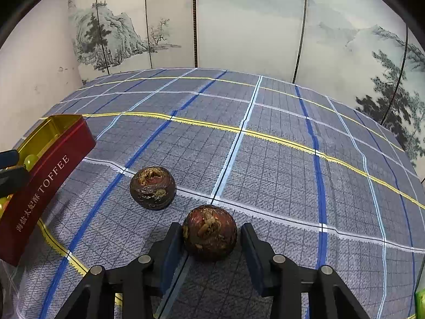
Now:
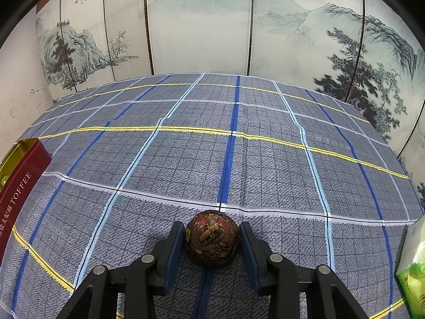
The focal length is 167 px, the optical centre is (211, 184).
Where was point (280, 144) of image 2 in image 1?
[351, 170]
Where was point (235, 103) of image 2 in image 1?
[306, 117]
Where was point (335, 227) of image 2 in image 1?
[387, 250]
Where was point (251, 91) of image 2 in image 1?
[314, 106]
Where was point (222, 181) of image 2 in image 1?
[319, 202]
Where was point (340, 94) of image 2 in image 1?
[377, 116]
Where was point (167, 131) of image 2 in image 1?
[254, 136]
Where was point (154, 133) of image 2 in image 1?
[240, 136]
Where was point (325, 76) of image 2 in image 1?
[366, 96]
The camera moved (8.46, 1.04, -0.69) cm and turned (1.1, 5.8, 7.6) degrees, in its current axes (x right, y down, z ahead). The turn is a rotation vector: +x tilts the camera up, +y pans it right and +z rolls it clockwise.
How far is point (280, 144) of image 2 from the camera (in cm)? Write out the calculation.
Match in image 1: (351, 170)
Lens distortion: too large to triangulate
Depth by eye ≈ 19.7 cm
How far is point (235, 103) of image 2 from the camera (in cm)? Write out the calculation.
Match in image 1: (306, 117)
Lens distortion: too large to triangulate
Depth by eye ≈ 27.5 cm
